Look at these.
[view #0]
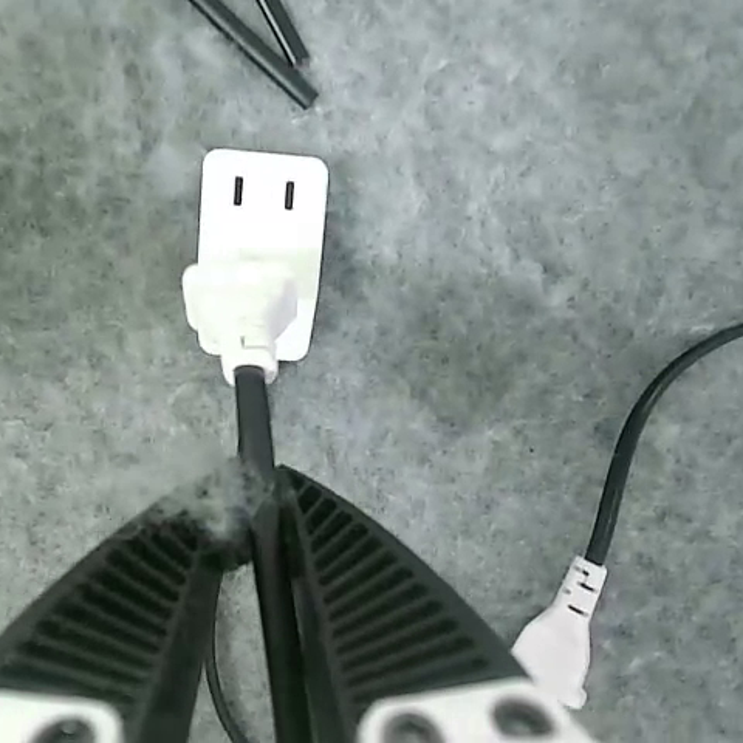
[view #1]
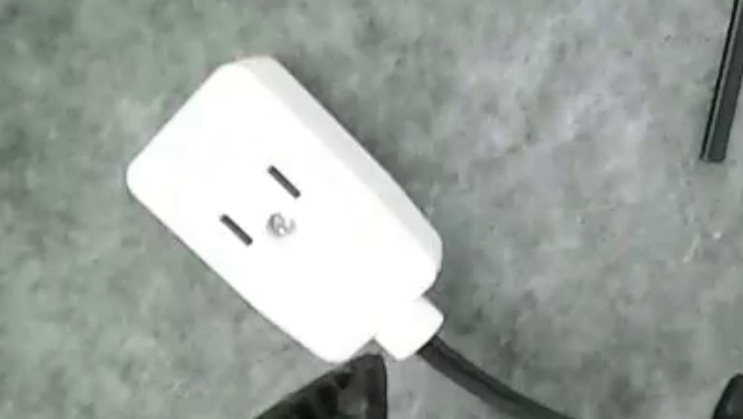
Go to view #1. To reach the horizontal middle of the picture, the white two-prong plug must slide right.
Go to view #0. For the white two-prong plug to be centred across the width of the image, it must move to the right.
